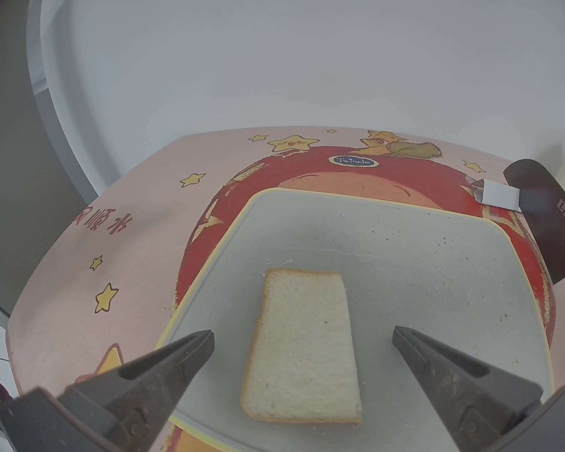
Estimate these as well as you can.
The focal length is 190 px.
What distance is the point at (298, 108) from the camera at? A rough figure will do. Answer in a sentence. Its depth is about 364 mm.
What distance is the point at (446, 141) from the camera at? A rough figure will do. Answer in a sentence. Its depth is about 295 mm.
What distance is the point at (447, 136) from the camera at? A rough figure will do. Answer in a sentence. Its depth is about 288 mm.
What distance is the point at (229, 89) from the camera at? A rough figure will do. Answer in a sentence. Its depth is about 376 mm.
